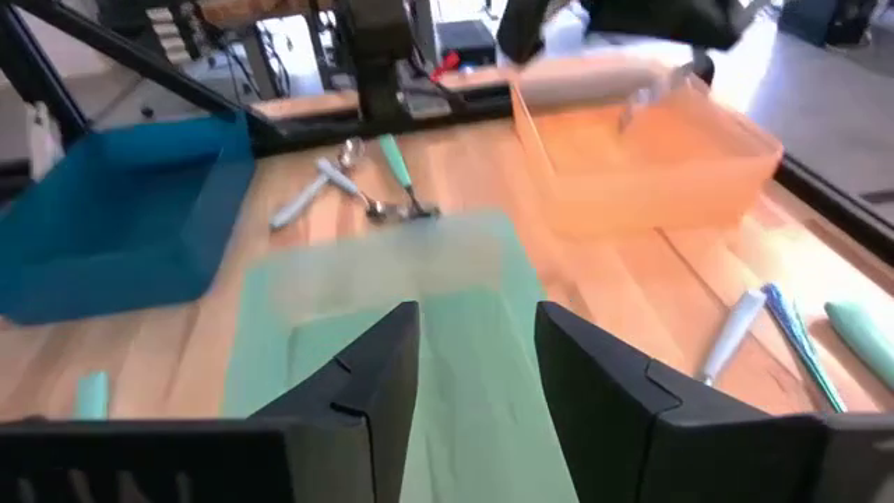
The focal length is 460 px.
[request] How far is it, along the gripper's heading, from the fingertips to the teal-handled utensil @ (396, 165)? (Unit: cm) Tell me briefly.
[reply] About 40.7 cm along the axis.
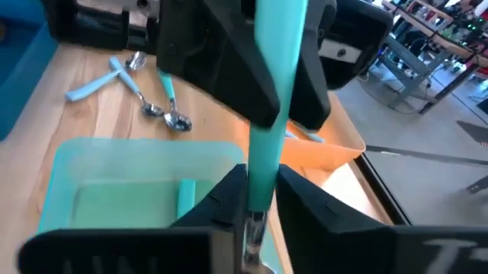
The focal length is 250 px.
[request] How far is it, along the gripper's heading, from the fingertips to the teal handle @ (77, 94)? (Unit: cm) Tell me briefly.
[reply] About 24.2 cm along the axis.
